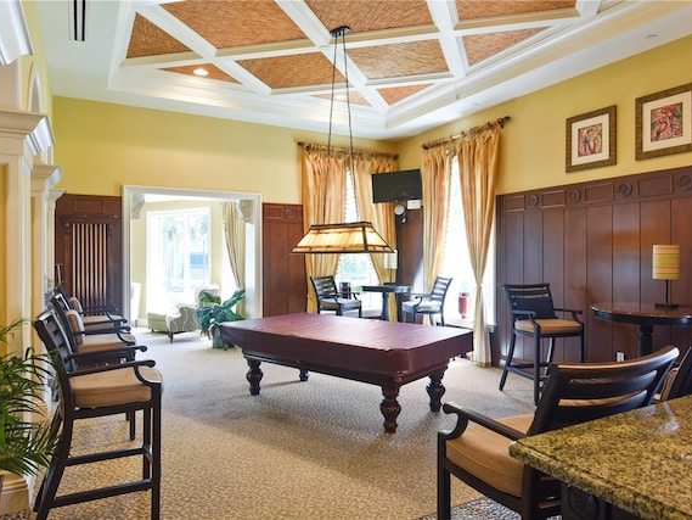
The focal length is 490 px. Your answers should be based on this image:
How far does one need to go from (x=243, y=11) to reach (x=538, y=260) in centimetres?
389

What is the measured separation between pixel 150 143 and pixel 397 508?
533cm

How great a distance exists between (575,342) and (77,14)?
208 inches

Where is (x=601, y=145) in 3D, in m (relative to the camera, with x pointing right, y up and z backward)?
(2.51, 1.12, -4.71)

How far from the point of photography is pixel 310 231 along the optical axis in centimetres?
458

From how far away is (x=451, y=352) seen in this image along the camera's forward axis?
12.7 feet

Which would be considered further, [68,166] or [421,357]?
[68,166]

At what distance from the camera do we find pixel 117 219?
5.99m

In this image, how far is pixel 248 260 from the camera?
7.18 m

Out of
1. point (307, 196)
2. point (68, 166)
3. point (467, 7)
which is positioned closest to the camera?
point (467, 7)

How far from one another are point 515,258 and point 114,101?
16.8 ft

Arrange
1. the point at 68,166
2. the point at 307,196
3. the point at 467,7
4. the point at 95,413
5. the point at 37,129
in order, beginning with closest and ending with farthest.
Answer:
the point at 95,413 < the point at 37,129 < the point at 467,7 < the point at 68,166 < the point at 307,196

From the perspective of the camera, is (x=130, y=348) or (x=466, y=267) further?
(x=466, y=267)

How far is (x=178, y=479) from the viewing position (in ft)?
9.46

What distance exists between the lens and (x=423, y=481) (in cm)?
280

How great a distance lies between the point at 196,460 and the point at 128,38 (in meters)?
3.82

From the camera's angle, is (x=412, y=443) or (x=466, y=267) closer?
(x=412, y=443)

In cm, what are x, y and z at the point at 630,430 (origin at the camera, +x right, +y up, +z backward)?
(64, -38, -107)

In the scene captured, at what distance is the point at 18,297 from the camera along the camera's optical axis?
8.70 ft

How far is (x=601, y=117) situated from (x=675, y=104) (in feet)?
2.25

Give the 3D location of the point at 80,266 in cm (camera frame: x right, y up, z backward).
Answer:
(-312, -7, -581)

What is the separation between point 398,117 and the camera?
684 centimetres

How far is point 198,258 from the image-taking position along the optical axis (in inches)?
395
